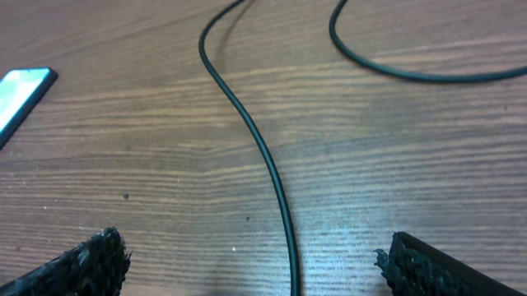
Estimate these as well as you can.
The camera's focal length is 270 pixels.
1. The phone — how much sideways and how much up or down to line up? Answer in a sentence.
Shift 10.2 in to the left and 0.5 in up.
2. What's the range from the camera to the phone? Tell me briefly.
About 11.5 in from the camera.
